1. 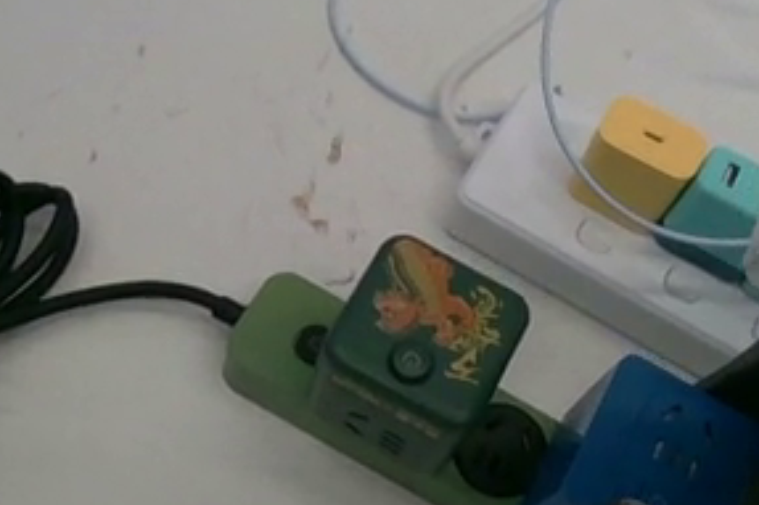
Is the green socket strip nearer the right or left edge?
Left.
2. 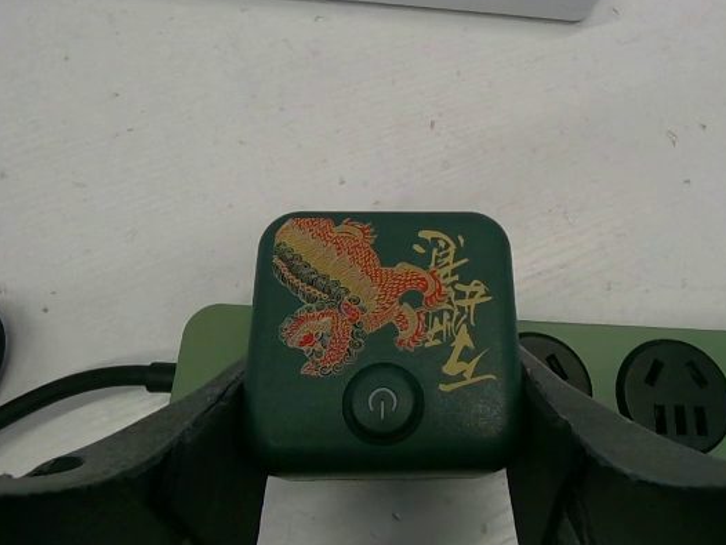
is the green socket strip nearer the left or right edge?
Right.
